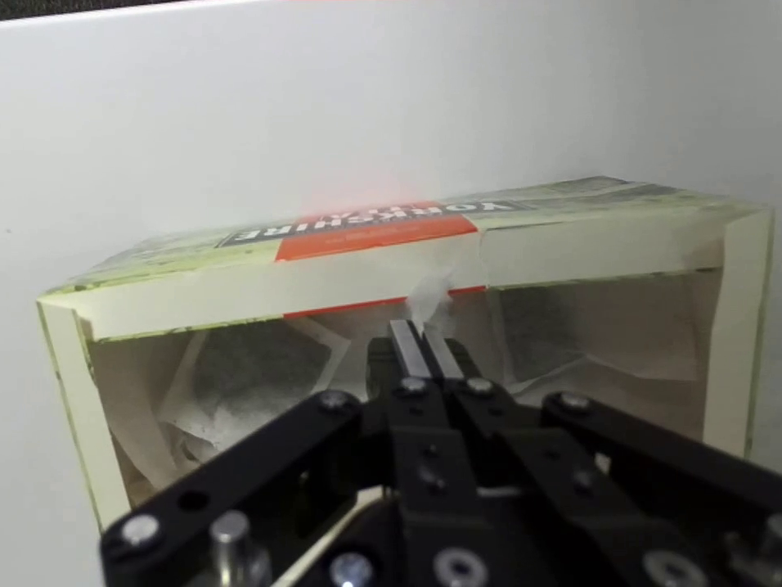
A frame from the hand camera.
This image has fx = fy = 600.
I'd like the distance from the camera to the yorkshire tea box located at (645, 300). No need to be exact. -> around 23 cm
